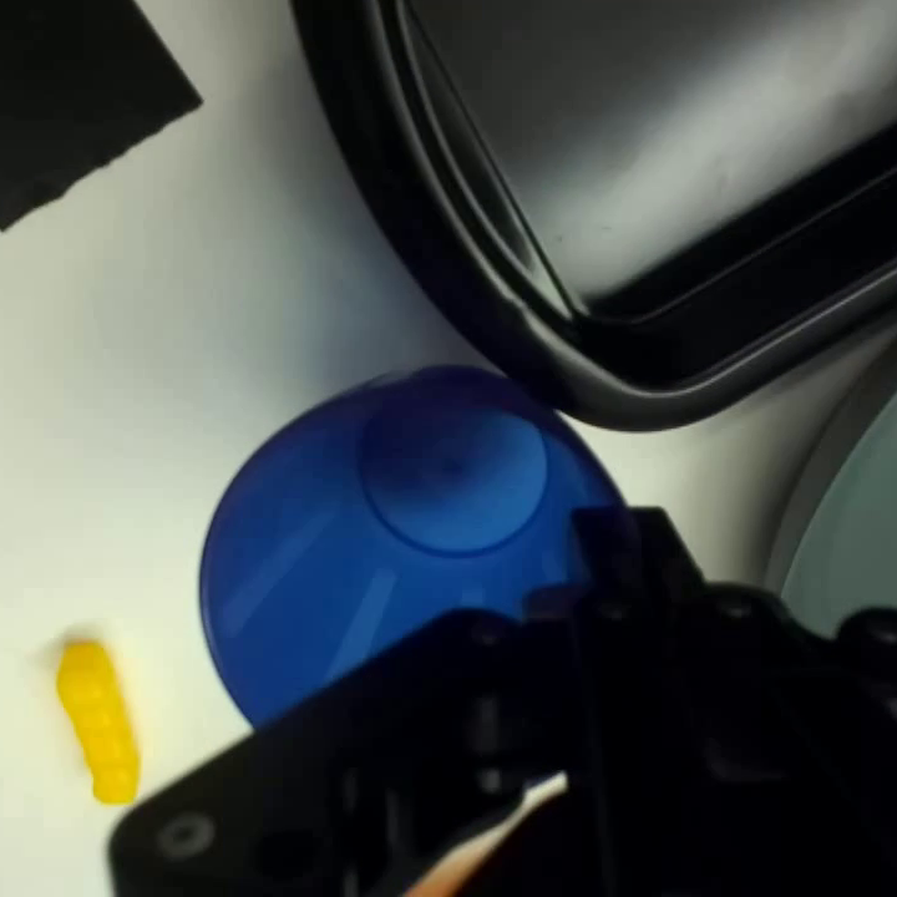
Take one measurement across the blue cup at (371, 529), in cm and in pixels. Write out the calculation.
Physical span ≈ 7.2 cm
Edge pixels: (200, 600), (582, 442)
Span in the image = √((582 − 200)² + (600 − 442)²) = 413 px
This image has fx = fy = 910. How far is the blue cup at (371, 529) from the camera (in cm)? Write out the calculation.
Distance = focal length × physical span / span in the image = 910 × 7.2 / 413 = 15.9 cm
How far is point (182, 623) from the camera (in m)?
0.245
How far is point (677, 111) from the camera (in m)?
0.203
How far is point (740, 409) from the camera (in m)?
0.250
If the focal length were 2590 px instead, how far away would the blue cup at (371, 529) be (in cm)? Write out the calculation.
Distance = focal length × physical span / span in the image = 2590 × 7.2 / 413 = 45.2 cm
